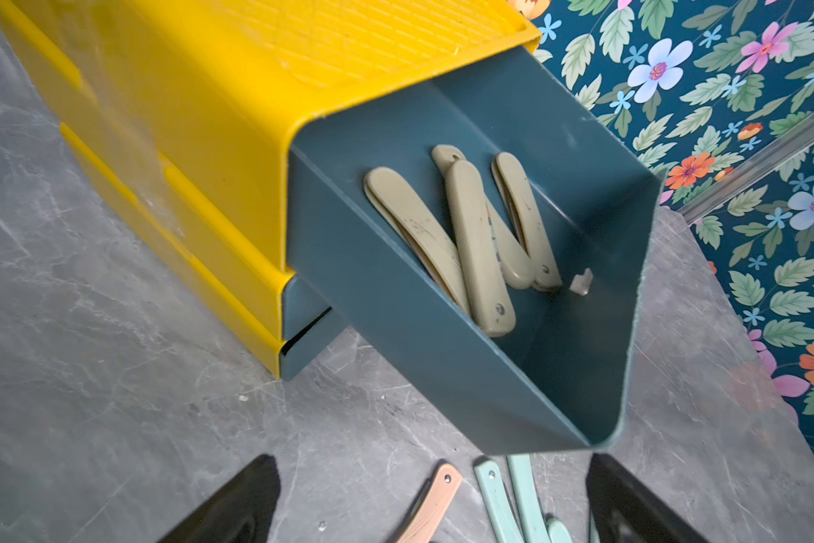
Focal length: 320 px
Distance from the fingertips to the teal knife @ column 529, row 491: 24.0 cm.
